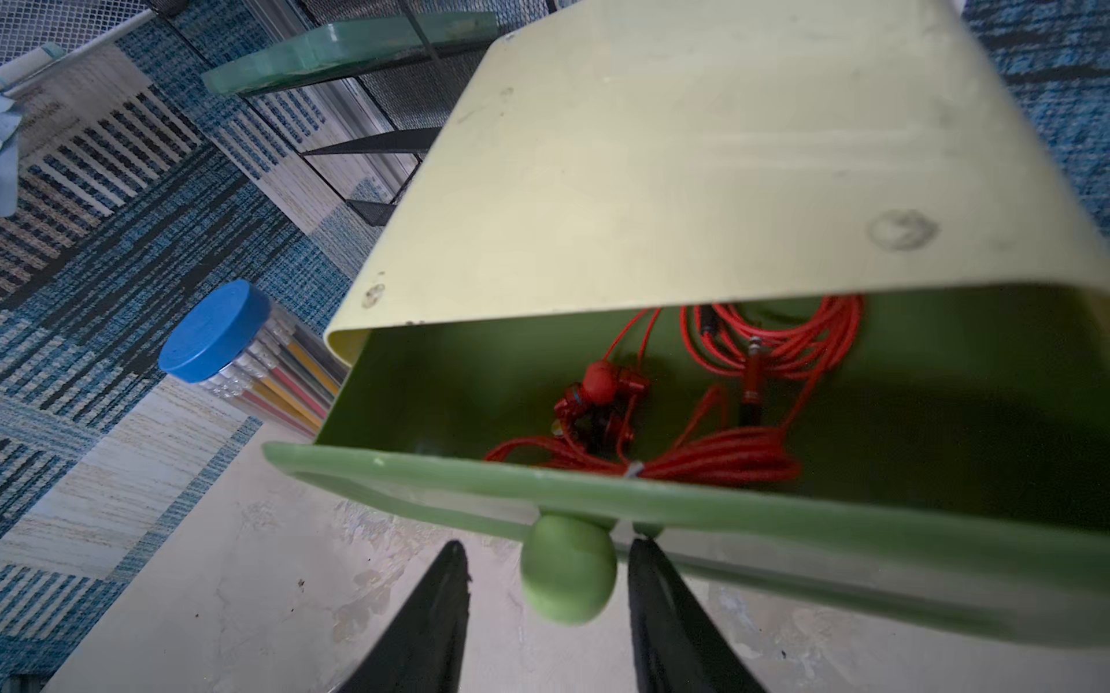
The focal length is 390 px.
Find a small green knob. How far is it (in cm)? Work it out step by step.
Pixel: (568, 559)
Endpoints: (521, 561), (615, 579)
Size in the image = sqrt((615 - 521)^2 + (579 - 561)^2) = 96 px
Actual size ≈ 2.2 cm
Depth = focal length * actual size / size in the image = 390 * 2.2 / 96 = 8.9 cm
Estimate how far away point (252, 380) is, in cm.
25.3
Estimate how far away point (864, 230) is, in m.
0.074
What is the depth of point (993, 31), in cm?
21.0
